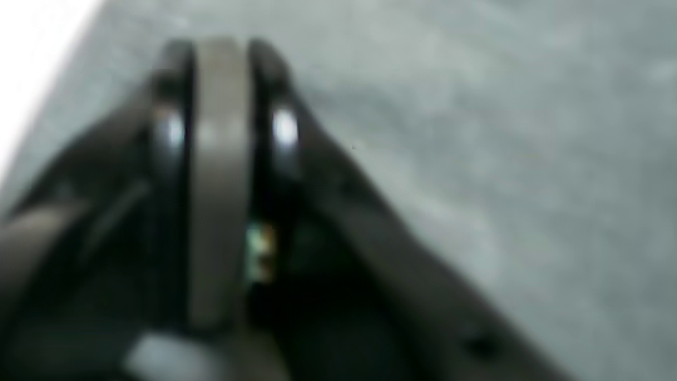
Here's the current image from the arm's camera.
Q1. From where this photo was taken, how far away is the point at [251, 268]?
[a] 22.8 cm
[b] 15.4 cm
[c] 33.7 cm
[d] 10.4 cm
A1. d

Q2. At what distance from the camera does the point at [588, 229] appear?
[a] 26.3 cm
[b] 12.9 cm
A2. b

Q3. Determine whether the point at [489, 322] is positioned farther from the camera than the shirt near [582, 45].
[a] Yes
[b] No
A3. b

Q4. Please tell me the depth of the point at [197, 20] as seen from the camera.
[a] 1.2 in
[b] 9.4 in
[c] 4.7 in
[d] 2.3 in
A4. c

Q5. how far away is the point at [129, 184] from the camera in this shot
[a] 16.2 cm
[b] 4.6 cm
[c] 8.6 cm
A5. c

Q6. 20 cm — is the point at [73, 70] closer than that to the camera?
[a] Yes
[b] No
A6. a

